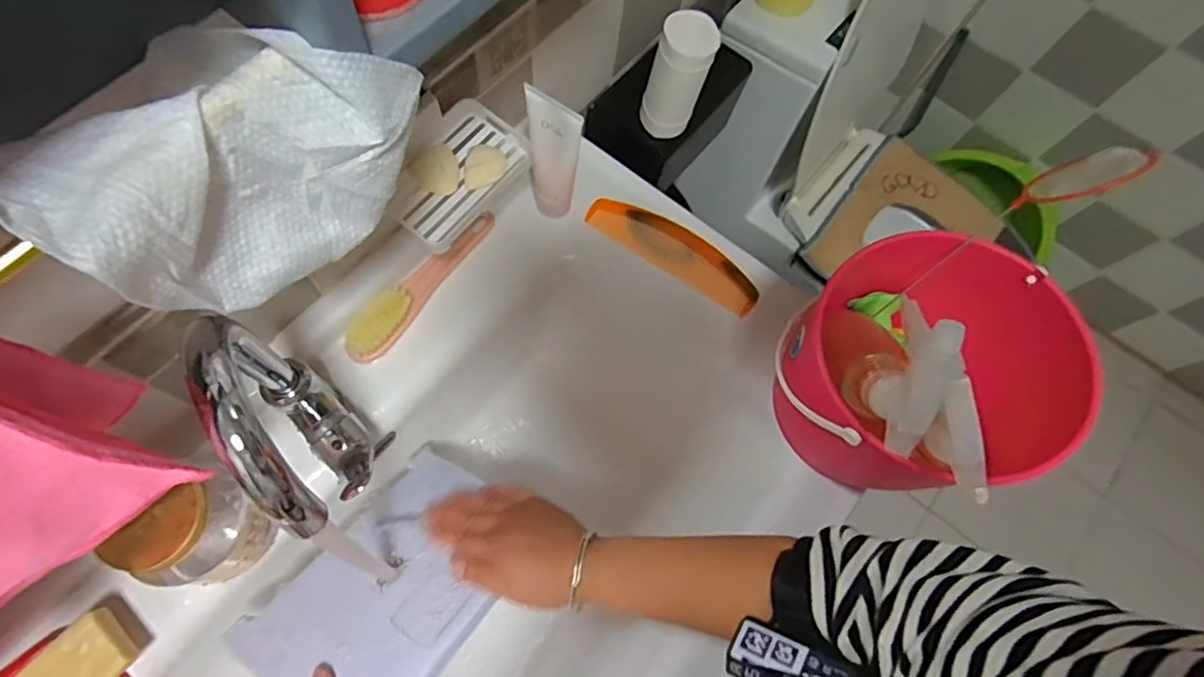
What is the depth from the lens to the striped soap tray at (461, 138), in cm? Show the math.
Edges: (505, 122), (401, 226)
Actual size across the line of sight ≈ 12.6 cm
Size in the image = √((505 − 401)² + (226 − 122)²) = 147 px
Focal length ≈ 590 px
Depth = focal length × actual size ÷ size in the image = 590 × 12.6 ÷ 147 = 50.6 cm
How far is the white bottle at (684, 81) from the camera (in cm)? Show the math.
Edges: (699, 10), (659, 139)
Actual size across the line of sight ≈ 15.5 cm
Size in the image = √((699 − 659)² + (139 − 10)²) = 135 px
Depth = focal length × actual size ÷ size in the image = 590 × 15.5 ÷ 135 = 67.7 cm
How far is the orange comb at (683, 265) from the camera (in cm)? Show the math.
Edges: (594, 200), (757, 300)
Actual size across the line of sight ≈ 20.0 cm
Size in the image = √((757 − 594)² + (300 − 200)²) = 191 px
Depth = focal length × actual size ÷ size in the image = 590 × 20.0 ÷ 191 = 61.8 cm
